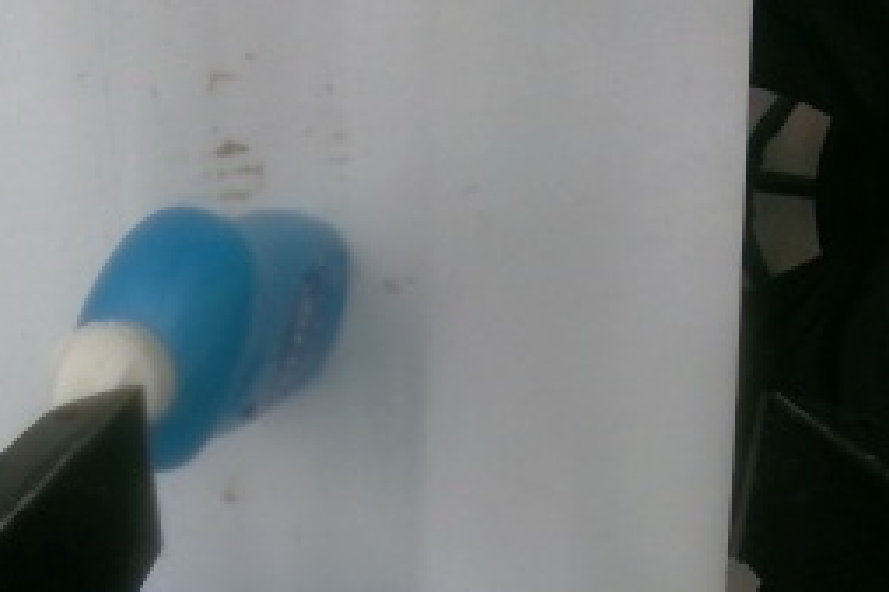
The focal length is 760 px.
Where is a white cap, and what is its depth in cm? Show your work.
Location: (117, 359)
Endpoints: (61, 360), (172, 376)
Size in pixels = sqrt((172 - 61)^2 + (376 - 360)^2) = 112 px
Physical size: about 2.9 cm
Depth = focal length * physical size / size in pixels = 760 * 2.9 / 112 = 19.7 cm
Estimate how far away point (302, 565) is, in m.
0.419
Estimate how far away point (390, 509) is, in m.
0.403
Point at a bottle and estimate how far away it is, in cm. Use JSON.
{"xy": [215, 310], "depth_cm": 22.7}
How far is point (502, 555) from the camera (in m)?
0.399
